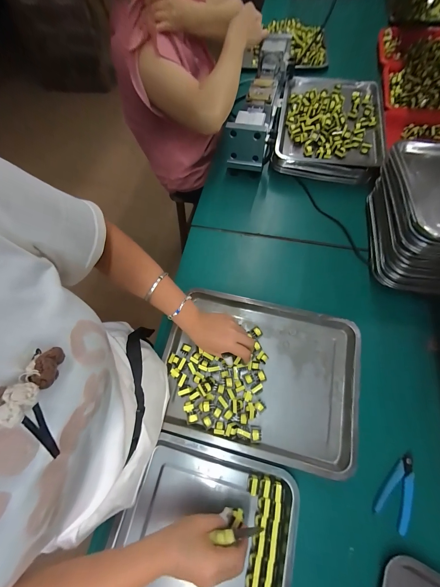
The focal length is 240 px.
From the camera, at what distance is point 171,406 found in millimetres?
484

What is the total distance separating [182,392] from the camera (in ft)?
1.542

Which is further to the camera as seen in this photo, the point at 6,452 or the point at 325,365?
the point at 325,365

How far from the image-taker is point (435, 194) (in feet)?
1.994

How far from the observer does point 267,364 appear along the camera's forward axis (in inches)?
20.18

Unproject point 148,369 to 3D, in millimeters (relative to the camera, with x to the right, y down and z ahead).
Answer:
(-122, 131, 409)

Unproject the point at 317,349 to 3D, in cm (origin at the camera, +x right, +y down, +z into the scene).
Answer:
(20.8, 12.0, 50.9)

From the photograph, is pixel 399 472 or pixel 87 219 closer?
pixel 87 219

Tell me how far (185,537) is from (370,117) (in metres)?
1.063

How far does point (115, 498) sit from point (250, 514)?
0.751ft

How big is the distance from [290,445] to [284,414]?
5.3 centimetres

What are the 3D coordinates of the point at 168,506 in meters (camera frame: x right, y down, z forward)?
(-0.102, 0.421, 0.471)

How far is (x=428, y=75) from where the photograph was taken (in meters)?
0.751

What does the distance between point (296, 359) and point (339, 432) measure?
14.8 centimetres

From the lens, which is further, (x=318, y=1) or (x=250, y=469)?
(x=318, y=1)

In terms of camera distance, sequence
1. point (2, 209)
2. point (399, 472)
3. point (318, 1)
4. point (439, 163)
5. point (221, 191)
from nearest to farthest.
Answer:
1. point (2, 209)
2. point (399, 472)
3. point (439, 163)
4. point (221, 191)
5. point (318, 1)

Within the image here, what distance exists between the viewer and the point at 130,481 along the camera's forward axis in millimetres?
345

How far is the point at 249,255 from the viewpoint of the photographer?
0.669m

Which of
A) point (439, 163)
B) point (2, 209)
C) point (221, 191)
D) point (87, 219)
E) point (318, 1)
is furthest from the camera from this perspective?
point (318, 1)

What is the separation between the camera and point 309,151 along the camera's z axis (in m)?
0.664

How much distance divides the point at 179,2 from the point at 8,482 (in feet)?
3.051

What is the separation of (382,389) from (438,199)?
1.665 feet

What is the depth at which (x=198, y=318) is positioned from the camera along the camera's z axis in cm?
43.0
